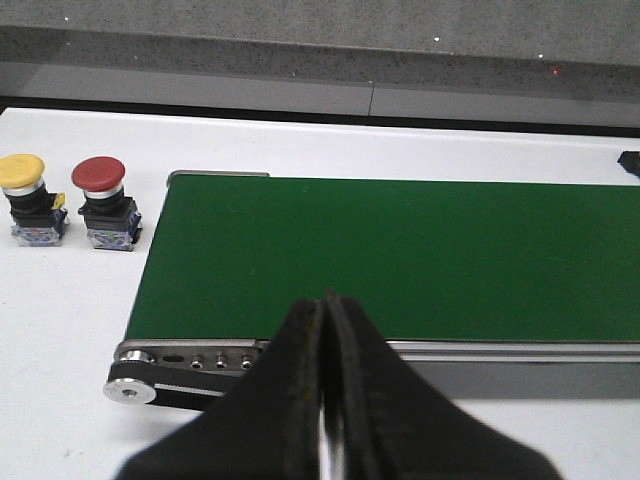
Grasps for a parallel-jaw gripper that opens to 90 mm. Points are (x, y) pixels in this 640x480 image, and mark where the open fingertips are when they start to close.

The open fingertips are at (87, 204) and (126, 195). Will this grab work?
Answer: No

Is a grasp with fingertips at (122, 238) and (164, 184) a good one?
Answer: No

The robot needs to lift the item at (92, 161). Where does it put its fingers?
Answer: [[66, 210], [146, 189]]

